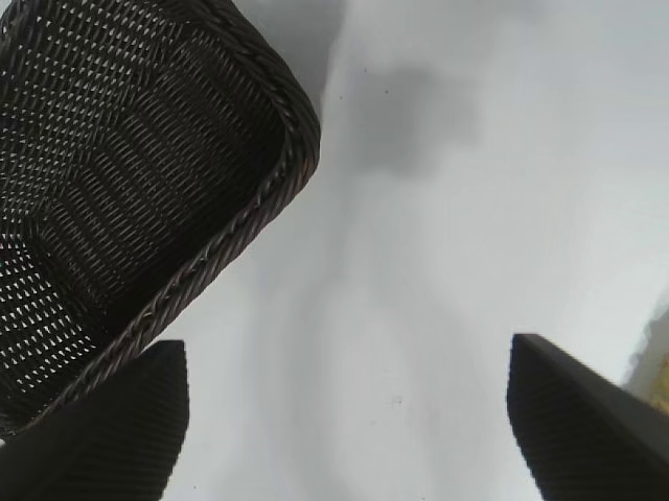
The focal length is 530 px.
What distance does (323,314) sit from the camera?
36.2cm

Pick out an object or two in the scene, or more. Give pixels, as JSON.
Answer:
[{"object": "bread", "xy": [655, 360]}]

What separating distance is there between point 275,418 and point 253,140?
7.44 inches

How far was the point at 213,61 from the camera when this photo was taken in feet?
1.179

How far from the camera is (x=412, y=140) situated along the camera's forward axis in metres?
0.347

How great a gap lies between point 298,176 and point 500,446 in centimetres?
20.5

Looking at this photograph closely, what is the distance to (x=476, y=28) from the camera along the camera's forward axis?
335 mm

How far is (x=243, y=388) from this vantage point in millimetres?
375

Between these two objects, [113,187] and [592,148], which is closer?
[592,148]

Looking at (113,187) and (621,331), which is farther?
(113,187)

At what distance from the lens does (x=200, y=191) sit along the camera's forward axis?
0.368 m

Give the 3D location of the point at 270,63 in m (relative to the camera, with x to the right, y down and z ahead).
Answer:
(-0.037, -0.098, 0.298)

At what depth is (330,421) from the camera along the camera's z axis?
1.173 ft

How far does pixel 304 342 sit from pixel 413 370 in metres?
0.075

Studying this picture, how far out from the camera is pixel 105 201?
39.3cm

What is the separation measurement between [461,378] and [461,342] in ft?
0.073

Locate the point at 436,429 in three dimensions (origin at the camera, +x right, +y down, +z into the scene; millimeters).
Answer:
(62, 121, 340)

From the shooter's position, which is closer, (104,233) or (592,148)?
(592,148)
